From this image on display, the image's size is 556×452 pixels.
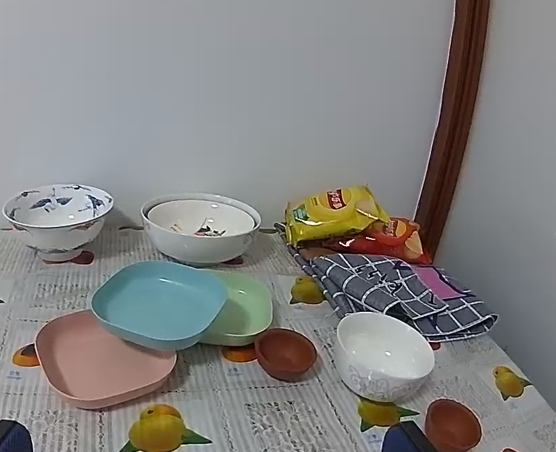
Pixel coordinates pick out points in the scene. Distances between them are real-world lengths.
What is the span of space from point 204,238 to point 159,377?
0.239 metres

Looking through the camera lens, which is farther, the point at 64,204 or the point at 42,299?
the point at 64,204

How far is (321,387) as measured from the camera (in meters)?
0.450

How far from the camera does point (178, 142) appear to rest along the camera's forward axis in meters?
0.721

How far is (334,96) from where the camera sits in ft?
2.573

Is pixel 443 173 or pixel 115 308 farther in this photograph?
pixel 443 173

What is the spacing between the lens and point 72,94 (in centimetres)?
62.1

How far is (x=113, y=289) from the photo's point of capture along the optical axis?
466mm

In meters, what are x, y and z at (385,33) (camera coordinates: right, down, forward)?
(0.223, -0.389, 0.764)

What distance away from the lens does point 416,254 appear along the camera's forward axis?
2.401ft

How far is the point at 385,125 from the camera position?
847mm

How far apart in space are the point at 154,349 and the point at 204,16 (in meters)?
0.544

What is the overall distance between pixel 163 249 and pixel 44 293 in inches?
7.51

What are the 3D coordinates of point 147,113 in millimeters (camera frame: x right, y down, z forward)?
(-214, -198, 682)

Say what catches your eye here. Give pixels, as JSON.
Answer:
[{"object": "wide white bowl", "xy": [202, 230]}, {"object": "blue-and-white bowl", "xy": [56, 222]}]

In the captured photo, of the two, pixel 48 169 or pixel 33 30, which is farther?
pixel 48 169

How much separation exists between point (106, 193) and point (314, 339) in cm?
40.5

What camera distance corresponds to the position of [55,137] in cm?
63.6
